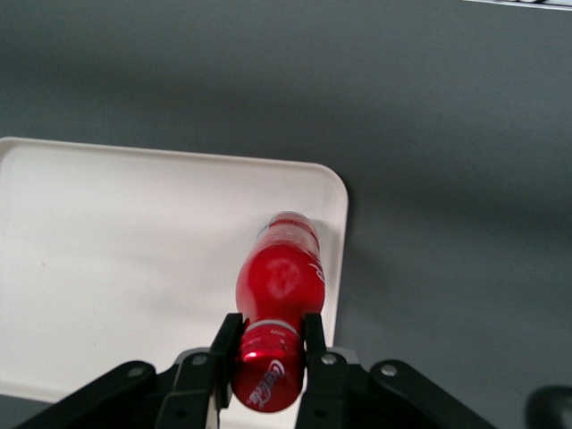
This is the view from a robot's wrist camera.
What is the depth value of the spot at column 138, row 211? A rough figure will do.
0.35m.
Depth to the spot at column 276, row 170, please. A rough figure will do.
0.34m.
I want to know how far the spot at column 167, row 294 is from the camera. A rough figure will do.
0.35m.
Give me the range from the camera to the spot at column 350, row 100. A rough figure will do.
0.33m.
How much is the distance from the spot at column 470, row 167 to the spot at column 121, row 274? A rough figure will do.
0.36m.
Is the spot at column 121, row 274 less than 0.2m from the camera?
Nope.
